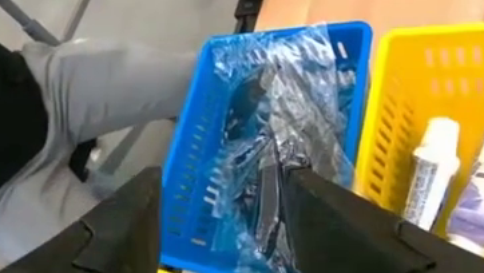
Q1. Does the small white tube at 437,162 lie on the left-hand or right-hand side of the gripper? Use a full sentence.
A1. Relative to the end effector, the small white tube at 437,162 falls on the right.

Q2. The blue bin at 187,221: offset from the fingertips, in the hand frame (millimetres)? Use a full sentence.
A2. Your fingertips get to the blue bin if you move the hand 5mm to the left, 109mm down and 140mm forward.

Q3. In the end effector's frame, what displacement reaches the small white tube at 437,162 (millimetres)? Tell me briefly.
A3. You'd move 121mm to the right, 46mm down and 99mm forward.

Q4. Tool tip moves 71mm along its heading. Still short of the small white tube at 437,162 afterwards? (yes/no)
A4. yes

